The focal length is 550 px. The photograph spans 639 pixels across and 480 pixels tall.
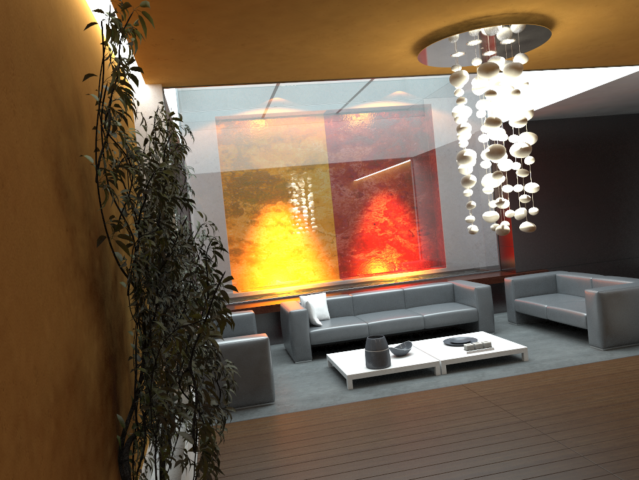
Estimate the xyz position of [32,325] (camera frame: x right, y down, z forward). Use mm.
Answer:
(-809, 241, 1557)

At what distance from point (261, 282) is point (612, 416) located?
537cm

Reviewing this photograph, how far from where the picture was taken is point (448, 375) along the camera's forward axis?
18.8 feet

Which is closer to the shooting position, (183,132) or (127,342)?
(127,342)

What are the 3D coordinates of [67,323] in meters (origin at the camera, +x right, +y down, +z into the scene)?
(-0.88, 0.29, 1.92)

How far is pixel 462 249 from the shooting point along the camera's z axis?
9.17 meters

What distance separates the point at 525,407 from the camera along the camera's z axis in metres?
4.60

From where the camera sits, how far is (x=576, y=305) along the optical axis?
22.2 feet

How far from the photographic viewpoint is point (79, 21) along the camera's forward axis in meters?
2.71

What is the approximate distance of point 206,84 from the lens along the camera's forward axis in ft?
15.9

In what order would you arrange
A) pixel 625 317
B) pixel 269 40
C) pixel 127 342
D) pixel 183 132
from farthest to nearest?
pixel 183 132 > pixel 625 317 > pixel 269 40 > pixel 127 342

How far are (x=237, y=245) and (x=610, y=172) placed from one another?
6229 mm

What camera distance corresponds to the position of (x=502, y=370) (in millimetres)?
5708

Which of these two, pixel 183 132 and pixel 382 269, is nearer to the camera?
pixel 183 132

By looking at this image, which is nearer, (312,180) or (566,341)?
(566,341)

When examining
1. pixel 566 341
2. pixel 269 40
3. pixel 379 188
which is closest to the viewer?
pixel 269 40

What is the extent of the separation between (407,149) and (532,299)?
3065mm

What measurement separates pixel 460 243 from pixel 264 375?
16.2 feet

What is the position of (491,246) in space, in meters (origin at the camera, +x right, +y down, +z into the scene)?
(2.88, 0.11, 9.27)

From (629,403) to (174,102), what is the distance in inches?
239

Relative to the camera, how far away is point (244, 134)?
8.45 m

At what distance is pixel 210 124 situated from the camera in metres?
8.35

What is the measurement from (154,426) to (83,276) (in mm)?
771
